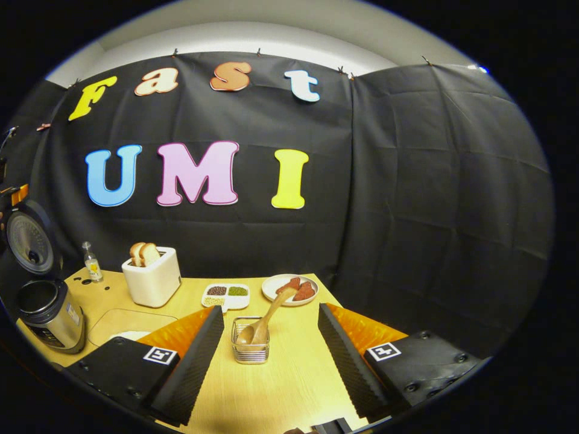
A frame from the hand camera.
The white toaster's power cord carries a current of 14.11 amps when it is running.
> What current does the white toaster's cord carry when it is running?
It carries 14.11 amps.
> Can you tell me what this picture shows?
A two-fingered gripper reaches over a pale wooden table holding a white toaster with bread, a wooden spoon in a wire basket and some dishes of food, in front of a black curtain with colourful letters.
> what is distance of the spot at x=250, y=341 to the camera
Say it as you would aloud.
thirty-two centimetres
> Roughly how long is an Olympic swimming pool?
50 metres
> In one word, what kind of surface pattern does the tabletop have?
Woodgrain
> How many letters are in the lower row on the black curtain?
Three letters
